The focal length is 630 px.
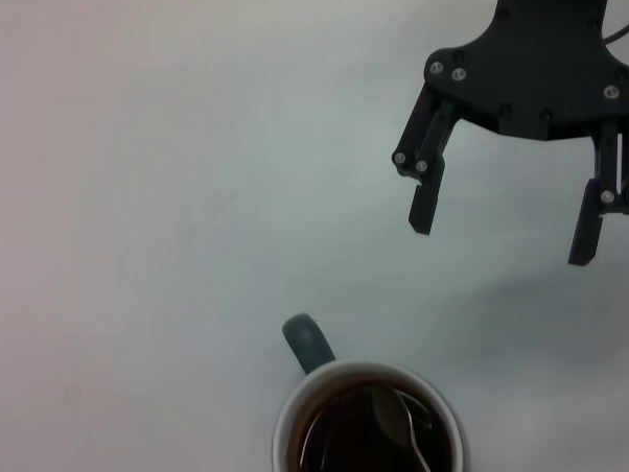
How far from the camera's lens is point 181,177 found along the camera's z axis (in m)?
0.423

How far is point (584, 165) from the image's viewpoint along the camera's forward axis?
38.2 cm

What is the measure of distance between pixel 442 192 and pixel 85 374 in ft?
0.795

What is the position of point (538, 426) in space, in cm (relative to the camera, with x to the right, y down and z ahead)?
(11.6, 9.9, 33.4)

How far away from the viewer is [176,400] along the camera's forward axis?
0.369 metres

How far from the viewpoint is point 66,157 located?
0.442m

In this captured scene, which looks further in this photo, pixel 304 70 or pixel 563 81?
pixel 304 70

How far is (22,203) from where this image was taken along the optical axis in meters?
0.434

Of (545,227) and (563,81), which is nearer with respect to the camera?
(563,81)

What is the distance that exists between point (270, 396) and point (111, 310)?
116 mm

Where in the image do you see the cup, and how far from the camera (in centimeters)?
(293, 435), 29.0 centimeters

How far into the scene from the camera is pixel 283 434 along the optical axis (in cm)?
27.5

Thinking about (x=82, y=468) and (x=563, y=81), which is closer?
(x=563, y=81)

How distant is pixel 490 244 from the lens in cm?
37.3

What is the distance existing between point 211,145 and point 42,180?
0.120m

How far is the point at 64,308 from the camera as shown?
0.401 metres

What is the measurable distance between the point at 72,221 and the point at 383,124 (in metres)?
0.215

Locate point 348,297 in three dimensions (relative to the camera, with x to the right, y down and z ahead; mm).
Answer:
(20, 36, 375)
